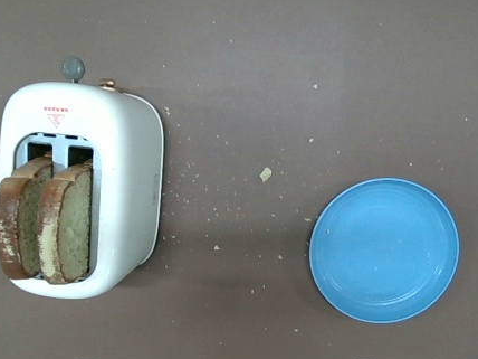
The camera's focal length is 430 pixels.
**Question:** Would the blue plate make it through a 20 inches-wide passage?
(1) Yes
(2) No
**Answer:** (1)

**Question:** Measure the slice seen at column 65, row 205 to the blue plate seen at column 384, row 238, straight line.
(1) 15.9 inches
(2) 24.0 inches
**Answer:** (1)

